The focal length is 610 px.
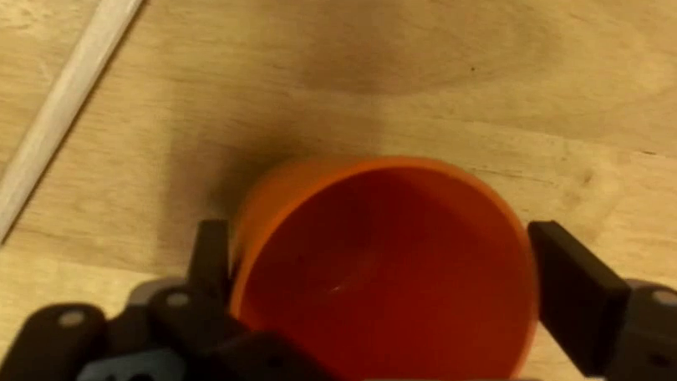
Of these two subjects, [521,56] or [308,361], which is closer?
[308,361]

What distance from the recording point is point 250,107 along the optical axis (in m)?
0.22

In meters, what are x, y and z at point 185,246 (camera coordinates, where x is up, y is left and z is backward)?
(-0.021, 0.057, -0.225)

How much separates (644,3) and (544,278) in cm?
13.7

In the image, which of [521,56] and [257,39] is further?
[521,56]

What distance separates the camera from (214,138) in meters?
0.22

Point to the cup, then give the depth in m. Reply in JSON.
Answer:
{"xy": [397, 256], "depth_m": 0.217}

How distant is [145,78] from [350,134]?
0.253 ft

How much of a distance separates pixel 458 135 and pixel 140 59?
12.0cm

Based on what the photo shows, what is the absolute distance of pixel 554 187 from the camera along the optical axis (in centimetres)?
24.9

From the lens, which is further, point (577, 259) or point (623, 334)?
point (577, 259)

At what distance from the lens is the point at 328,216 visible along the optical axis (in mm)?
226

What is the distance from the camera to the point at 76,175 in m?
0.21

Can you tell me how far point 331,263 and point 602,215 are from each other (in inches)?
4.34

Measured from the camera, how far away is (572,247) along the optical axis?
149mm

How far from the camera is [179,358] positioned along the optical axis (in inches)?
4.18

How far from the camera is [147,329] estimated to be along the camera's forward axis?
0.11 metres

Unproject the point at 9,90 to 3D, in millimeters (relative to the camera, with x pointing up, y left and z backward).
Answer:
(35, 115, -202)
